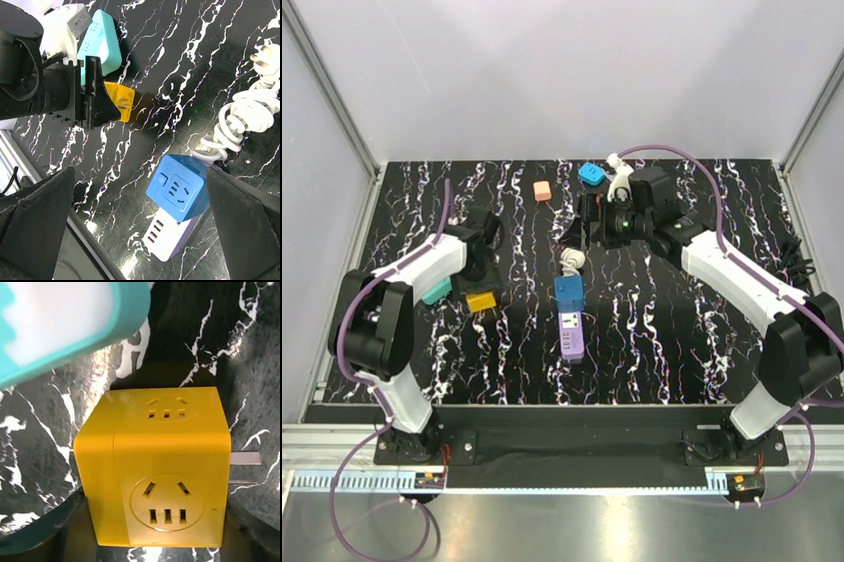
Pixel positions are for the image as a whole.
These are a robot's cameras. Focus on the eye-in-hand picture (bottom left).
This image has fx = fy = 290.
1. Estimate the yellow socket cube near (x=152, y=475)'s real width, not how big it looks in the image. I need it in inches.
Around 2.3 in, I'd say.
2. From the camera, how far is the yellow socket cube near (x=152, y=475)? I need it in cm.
The depth is 11.1 cm.
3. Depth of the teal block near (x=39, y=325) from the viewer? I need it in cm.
I'd estimate 9.5 cm.
